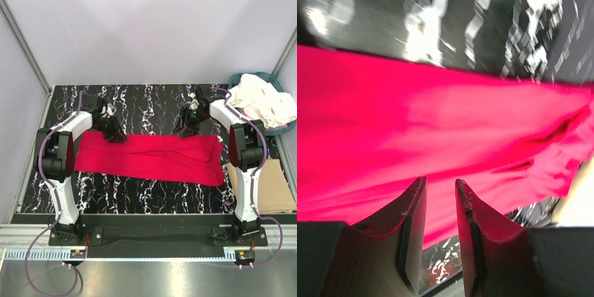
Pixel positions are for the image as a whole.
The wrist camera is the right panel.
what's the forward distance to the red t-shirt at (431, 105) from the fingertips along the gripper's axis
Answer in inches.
2 in.
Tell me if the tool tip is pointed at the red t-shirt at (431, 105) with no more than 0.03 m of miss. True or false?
true
